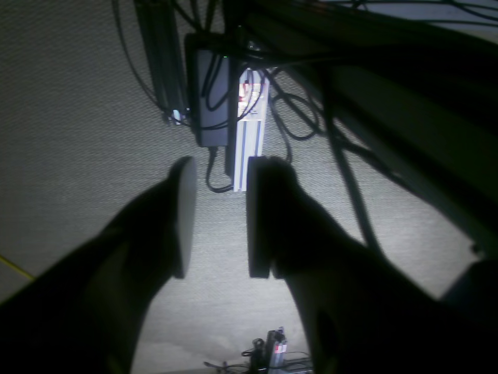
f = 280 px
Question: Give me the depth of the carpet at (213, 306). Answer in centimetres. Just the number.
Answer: 110.5

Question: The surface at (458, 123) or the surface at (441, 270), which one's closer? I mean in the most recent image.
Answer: surface at (458, 123)

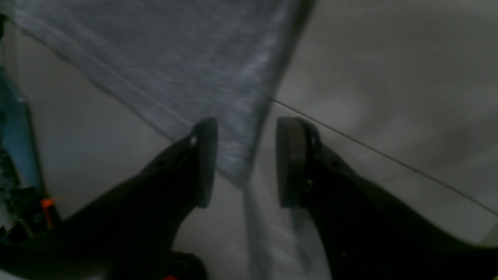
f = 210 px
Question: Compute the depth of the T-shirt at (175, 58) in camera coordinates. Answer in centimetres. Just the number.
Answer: 14.9

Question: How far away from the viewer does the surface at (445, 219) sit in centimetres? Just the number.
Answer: 9.6

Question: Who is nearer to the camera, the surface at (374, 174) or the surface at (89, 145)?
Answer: surface at (374, 174)

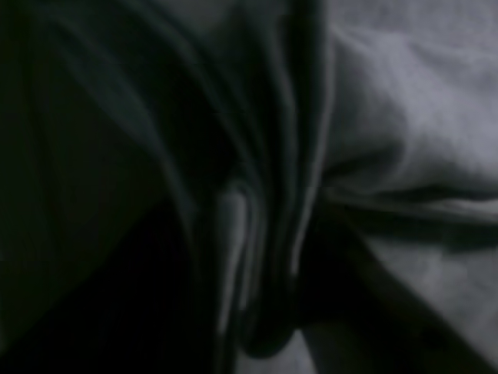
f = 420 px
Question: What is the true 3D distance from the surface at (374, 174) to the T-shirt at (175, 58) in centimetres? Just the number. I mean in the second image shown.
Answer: 14.5

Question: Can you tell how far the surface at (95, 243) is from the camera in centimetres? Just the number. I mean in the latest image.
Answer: 9.7

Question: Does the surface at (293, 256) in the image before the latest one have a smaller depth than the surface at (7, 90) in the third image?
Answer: no

